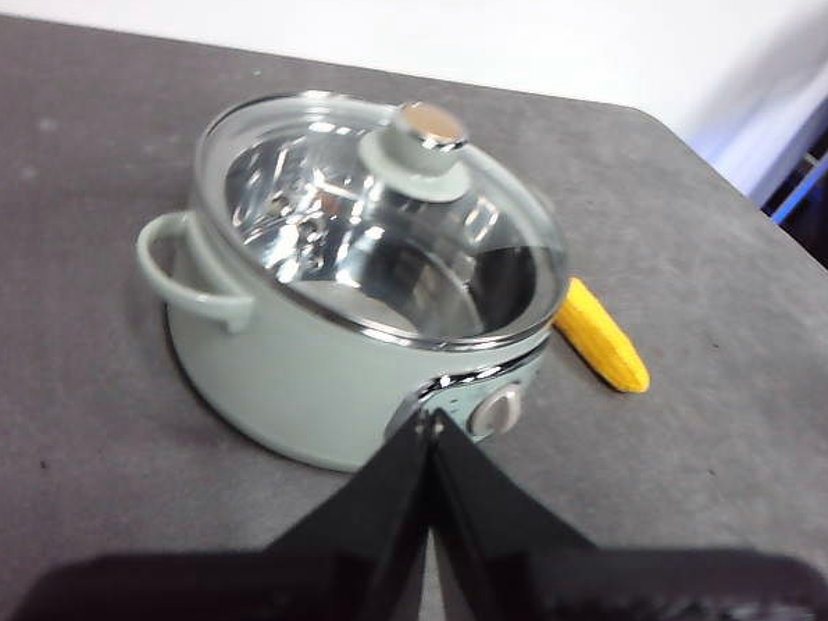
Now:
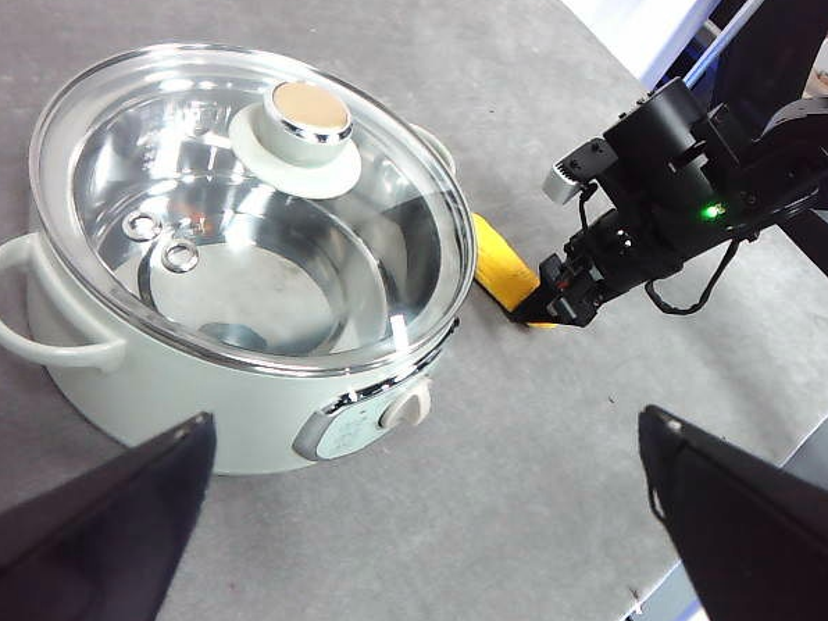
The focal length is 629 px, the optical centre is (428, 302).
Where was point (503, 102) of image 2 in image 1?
[601, 195]
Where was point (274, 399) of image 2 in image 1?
[374, 369]
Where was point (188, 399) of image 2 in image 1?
[298, 363]
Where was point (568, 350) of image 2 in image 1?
[664, 417]
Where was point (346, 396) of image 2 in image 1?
[438, 381]
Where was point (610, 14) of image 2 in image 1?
[709, 138]
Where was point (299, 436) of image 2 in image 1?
[392, 420]
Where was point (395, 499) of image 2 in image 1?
hidden
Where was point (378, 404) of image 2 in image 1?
[469, 397]
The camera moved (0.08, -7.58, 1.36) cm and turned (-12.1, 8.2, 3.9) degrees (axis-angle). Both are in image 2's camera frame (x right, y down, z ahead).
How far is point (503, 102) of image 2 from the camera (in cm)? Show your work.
Same point in image 1: (601, 195)
Lens distortion: small
Without the rotation = (601, 195) rotated by (12.1, -8.2, -3.9) degrees = (502, 47)
Parallax in y = 47 - 102 = -55 px
Pixels from centre = 47 - 302 = -255 px
Depth = (focal length * move down - pixels from centre * move ahead) / parallax = (629 * (-7.58) - (-255) * 1.36) / (-55) = (-4767.82 - (-346.8)) / (-55) = -4421.02 / (-55) = 80.4 cm
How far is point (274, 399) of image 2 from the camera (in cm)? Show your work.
Same point in image 1: (374, 369)
Lens distortion: small
Without the rotation = (374, 369) rotated by (12.1, -8.2, -3.9) degrees = (282, 242)
Parallax in y = 242 - 399 = -157 px
Pixels from centre = 242 - 302 = -60 px
Depth = (focal length * move down - pixels from centre * move ahead) / parallax = (629 * (-7.58) - (-60) * 1.36) / (-157) = (-4767.82 - (-81.6)) / (-157) = -4686.22 / (-157) = 29.8 cm
